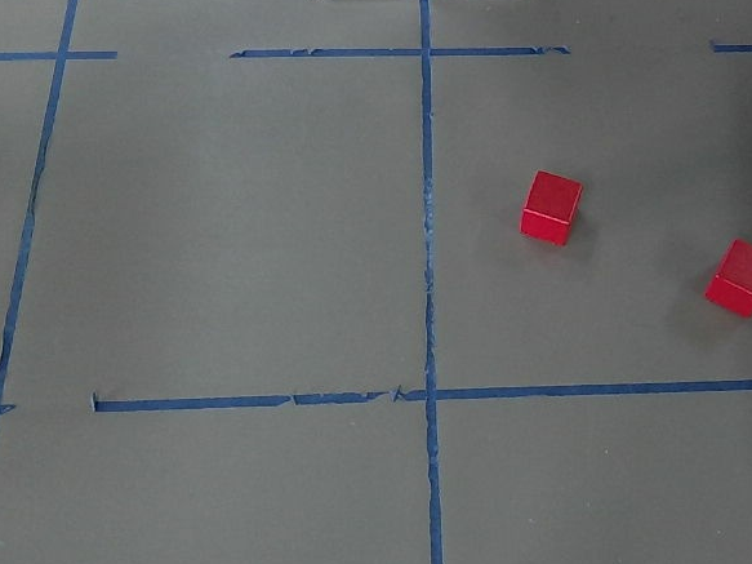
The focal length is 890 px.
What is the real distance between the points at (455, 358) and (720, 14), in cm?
52.5
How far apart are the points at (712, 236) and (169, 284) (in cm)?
54.7
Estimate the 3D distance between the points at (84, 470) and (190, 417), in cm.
10.0
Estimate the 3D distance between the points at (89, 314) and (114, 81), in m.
0.27
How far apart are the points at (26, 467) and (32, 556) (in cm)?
7.8
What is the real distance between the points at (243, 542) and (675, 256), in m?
0.49
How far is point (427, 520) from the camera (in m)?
0.79
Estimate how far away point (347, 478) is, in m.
0.80
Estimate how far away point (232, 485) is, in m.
0.79
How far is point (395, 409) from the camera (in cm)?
83.0
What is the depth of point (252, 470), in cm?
80.0
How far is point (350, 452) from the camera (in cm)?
81.2
